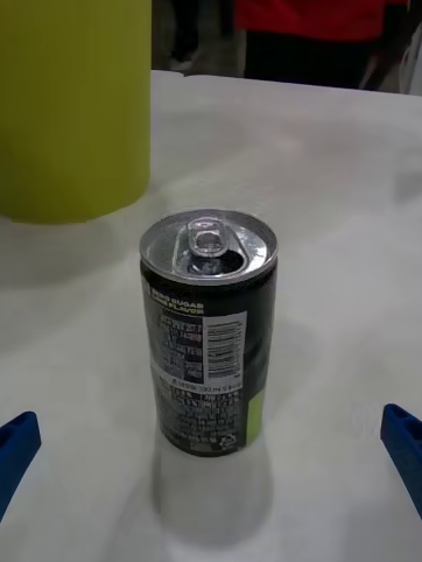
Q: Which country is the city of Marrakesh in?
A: Marrakesh is in Morocco.
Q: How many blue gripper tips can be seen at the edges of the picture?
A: Two
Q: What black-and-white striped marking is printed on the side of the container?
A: A barcode
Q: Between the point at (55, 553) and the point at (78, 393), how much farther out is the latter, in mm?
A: 66 millimetres
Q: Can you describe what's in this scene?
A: A small, dark drink can stands opened on a white tabletop, with a large yellow-green object behind it on the left. Blue gripper tips show at the left and right edges. Someone in red and black is partly visible in the background.
